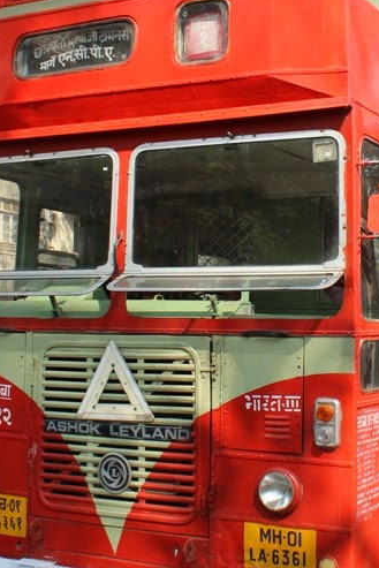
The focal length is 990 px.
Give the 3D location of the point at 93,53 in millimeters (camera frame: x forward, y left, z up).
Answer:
(5235, 510, 1224)

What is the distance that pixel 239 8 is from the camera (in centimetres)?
479

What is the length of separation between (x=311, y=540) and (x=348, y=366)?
0.77 meters

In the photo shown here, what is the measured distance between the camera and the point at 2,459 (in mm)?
5353

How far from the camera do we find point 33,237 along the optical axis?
5415mm

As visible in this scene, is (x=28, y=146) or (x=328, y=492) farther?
(x=28, y=146)

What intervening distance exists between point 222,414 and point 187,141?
1326 millimetres

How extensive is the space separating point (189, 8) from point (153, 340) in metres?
1.68

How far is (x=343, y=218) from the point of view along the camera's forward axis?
4498 millimetres

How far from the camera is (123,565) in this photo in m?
4.92

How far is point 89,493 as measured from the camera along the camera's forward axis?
5.05 m

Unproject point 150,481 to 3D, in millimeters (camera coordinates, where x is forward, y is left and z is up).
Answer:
(4894, 183, -935)

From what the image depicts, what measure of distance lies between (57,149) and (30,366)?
1148 mm

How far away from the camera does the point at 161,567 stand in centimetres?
483

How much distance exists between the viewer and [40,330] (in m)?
5.26

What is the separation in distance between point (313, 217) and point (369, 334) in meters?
0.61

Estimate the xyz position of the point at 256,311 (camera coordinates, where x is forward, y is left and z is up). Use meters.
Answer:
(4.76, -0.32, -0.13)

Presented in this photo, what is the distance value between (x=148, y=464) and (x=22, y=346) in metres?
0.96

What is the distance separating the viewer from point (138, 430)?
4.92 metres

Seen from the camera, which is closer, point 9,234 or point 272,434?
point 272,434
